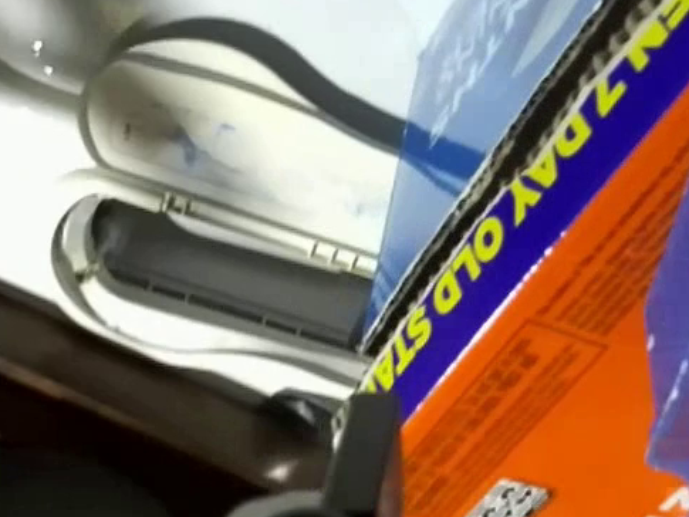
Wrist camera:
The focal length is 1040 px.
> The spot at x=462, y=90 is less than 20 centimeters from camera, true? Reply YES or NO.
NO
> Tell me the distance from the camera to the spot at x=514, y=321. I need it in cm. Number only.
25.6
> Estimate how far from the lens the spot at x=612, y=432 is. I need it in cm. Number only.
29.0
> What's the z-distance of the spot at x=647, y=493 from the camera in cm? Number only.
31.1
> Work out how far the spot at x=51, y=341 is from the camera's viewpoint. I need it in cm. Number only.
67.9
